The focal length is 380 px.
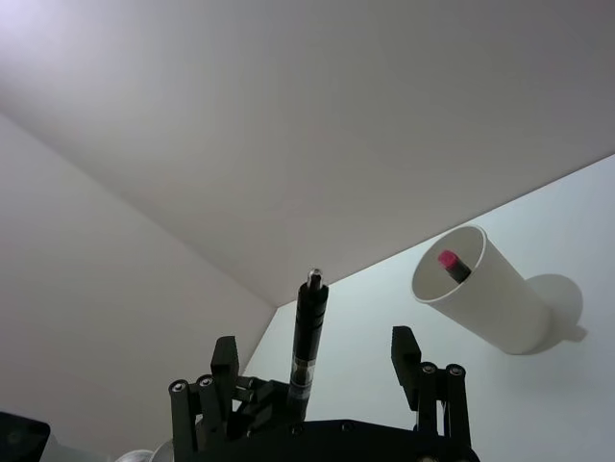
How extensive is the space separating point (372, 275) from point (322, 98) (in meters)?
0.348

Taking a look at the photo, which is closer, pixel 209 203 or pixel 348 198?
pixel 348 198

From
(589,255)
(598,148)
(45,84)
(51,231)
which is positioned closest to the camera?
(589,255)

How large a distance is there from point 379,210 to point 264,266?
1.219 feet

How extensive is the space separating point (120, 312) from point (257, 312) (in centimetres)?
33.8

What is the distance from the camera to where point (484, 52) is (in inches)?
15.61

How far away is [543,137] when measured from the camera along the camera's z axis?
441 mm

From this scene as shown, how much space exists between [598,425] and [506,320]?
94 mm

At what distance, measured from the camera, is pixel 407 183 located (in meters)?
0.578

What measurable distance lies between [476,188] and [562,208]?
126mm

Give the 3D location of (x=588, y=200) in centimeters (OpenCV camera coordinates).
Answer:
(30.2, -3.3, 39.9)

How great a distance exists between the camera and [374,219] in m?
0.670

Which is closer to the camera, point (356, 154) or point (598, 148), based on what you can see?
point (598, 148)

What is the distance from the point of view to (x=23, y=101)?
800 millimetres

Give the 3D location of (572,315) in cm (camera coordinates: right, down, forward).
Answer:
(24.4, 7.7, 34.2)

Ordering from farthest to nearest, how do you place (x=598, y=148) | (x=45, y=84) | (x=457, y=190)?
(x=45, y=84)
(x=457, y=190)
(x=598, y=148)

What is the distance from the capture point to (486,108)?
0.441 meters

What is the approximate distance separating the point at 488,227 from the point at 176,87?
517mm

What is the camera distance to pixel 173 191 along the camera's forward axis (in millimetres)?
833

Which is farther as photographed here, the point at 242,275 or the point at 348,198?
the point at 242,275

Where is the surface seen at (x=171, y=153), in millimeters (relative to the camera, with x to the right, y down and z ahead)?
(-262, -152, 739)

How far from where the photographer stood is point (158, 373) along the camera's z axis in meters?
0.848

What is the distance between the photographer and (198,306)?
0.945 meters
